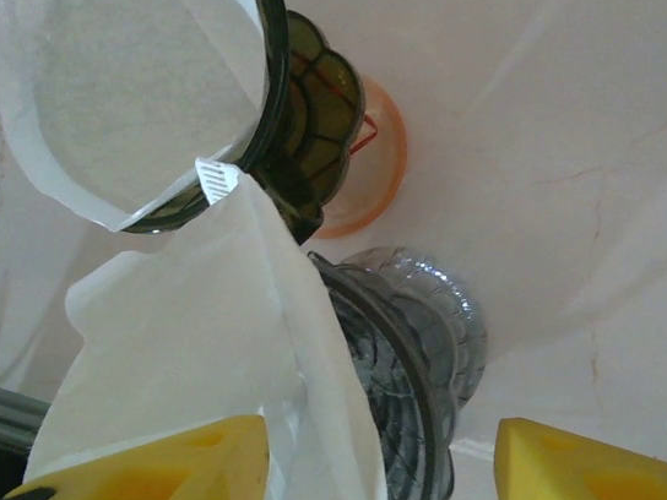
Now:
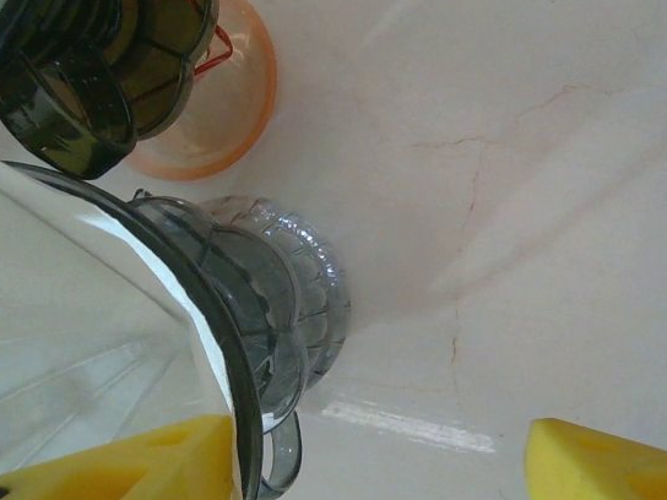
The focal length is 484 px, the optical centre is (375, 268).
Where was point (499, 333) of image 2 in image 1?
[639, 353]
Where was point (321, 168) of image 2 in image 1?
[451, 214]
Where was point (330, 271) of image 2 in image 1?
[465, 305]
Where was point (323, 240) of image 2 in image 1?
[456, 279]
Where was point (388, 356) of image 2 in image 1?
[528, 380]
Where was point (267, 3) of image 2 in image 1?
[392, 81]
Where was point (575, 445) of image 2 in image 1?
on the gripper
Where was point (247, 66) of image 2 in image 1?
[379, 136]
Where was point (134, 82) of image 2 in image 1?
[306, 168]
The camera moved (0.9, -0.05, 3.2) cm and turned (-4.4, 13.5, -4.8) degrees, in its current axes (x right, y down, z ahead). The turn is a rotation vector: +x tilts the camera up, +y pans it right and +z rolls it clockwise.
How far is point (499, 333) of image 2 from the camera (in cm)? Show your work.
Match in image 1: (639, 353)
Lens distortion: small
Corrected for the turn = (639, 353) rotated by (4.4, -13.5, 4.8) degrees = (498, 324)
Disparity in y = 324 - 333 = -9 px, too small to triangulate
Estimated depth ≈ 25.7 cm
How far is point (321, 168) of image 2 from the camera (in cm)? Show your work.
Match in image 1: (451, 214)
Lens distortion: small
Corrected for the turn = (451, 214) rotated by (4.4, -13.5, 4.8) degrees = (342, 178)
Disparity in x = 342 - 321 = 21 px
Pixels from centre = 342 - 375 = -33 px
Depth = (focal length · move right - pixels from centre · move ahead) / disparity = (484 · 0.9 - (-33) · 3.2) / 21 = (435.6 - (-105.6)) / 21 = 541.2 / 21 = 25.8 cm
